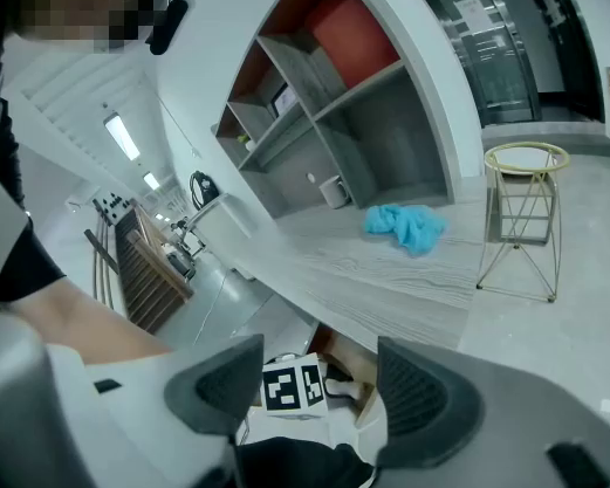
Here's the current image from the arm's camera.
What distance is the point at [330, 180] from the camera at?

0.594m

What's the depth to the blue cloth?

0.277m

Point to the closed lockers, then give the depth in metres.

I can't see the closed lockers here.

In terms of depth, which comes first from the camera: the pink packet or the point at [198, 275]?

No pink packet in view, so I can't say.

